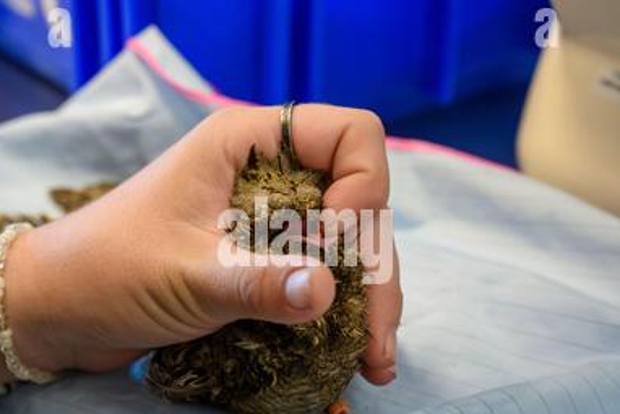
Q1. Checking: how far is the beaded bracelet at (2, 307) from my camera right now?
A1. Approx. 52.0 centimetres

